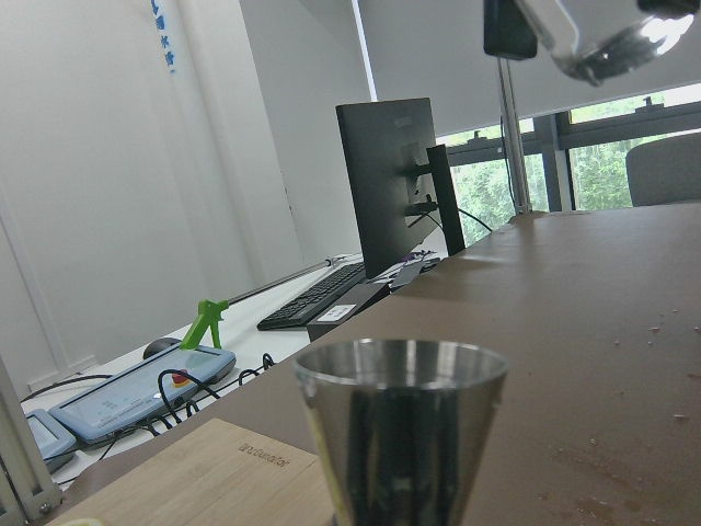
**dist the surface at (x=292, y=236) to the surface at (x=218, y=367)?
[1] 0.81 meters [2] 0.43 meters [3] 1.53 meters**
[3]

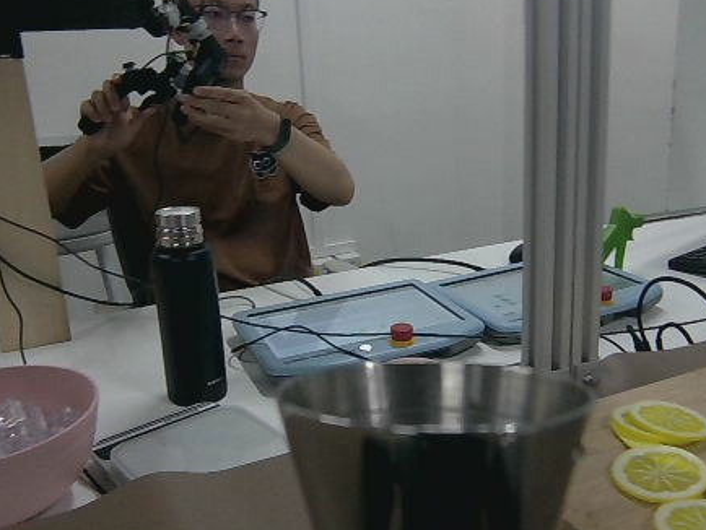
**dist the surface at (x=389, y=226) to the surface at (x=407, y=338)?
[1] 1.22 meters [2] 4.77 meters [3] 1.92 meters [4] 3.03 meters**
[3]

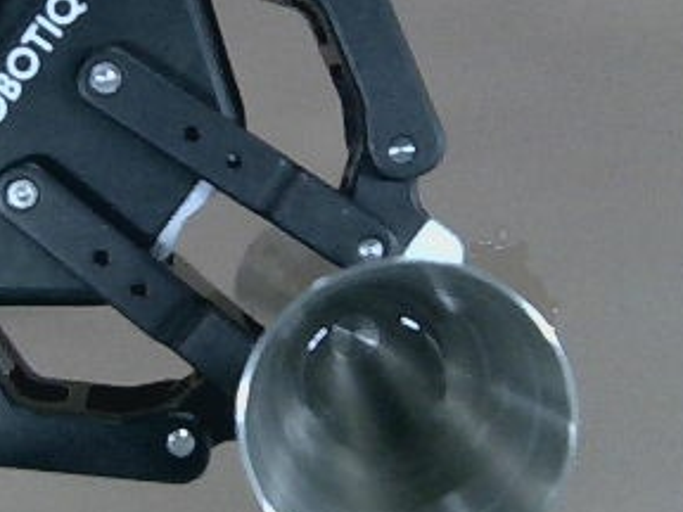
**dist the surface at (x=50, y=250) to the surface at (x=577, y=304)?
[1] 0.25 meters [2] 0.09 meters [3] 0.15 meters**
[1]

